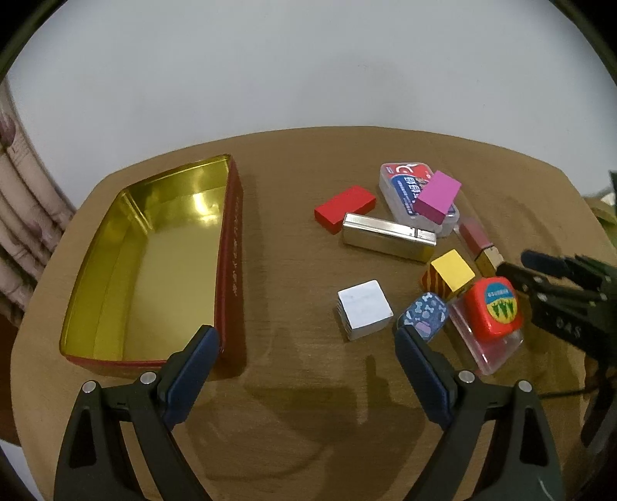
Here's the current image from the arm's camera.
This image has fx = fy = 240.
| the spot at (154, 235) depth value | 261mm. |
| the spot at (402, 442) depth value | 127mm. |
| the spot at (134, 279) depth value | 227mm. |
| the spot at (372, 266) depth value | 213mm. |
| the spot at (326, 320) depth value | 186mm. |
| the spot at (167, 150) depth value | 424mm. |
